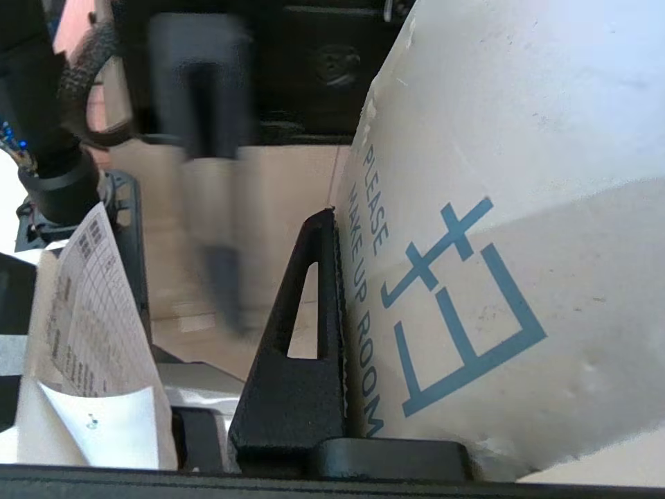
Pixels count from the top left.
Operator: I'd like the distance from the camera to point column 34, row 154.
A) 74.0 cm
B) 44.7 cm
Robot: B)
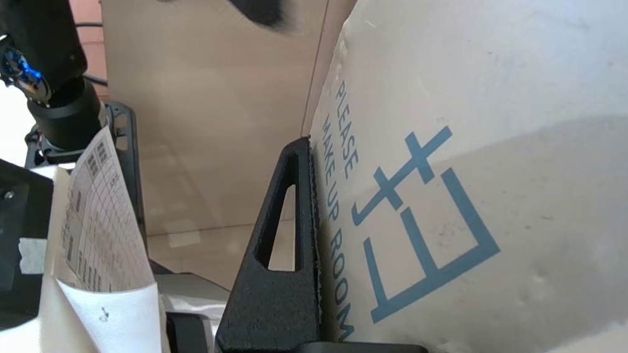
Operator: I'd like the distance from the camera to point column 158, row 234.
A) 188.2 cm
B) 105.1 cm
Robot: B)
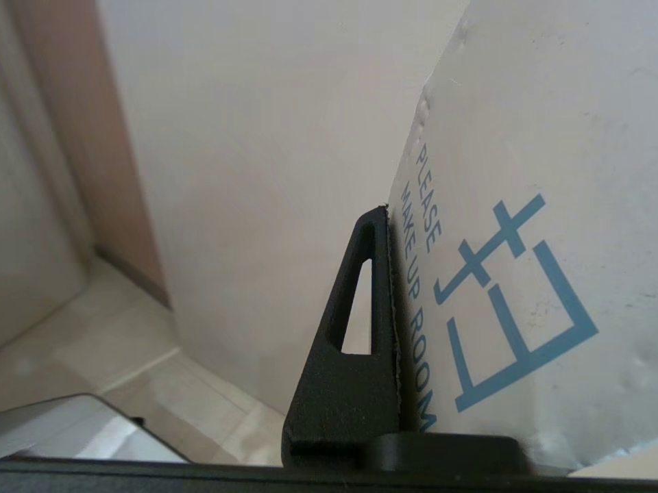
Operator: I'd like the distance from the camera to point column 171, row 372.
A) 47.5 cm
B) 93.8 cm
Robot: B)
